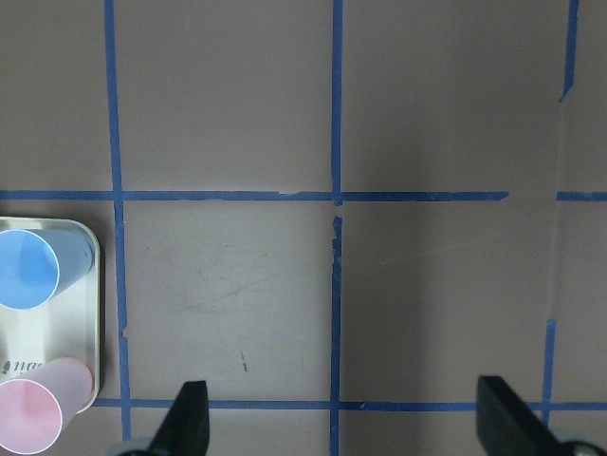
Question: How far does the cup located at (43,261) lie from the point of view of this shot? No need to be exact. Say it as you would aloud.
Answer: Forty-six centimetres.

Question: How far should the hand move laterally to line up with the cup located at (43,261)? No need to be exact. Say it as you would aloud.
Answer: Twenty-nine centimetres left.

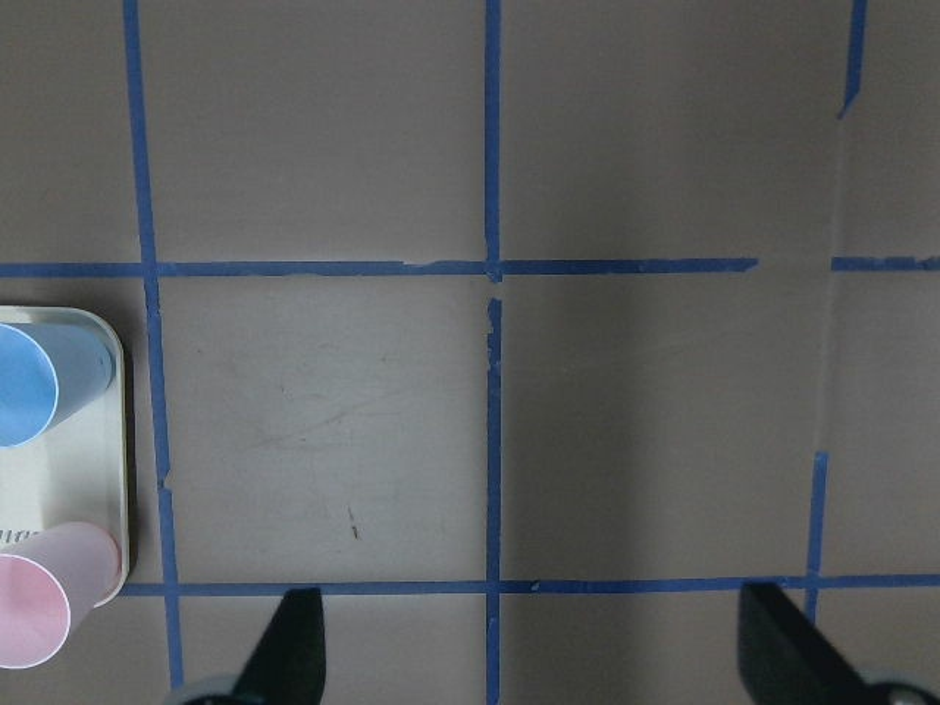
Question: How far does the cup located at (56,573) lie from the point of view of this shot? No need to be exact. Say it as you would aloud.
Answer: Forty-two centimetres.

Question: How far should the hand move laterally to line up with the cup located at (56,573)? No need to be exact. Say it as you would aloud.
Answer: Twenty-eight centimetres left.

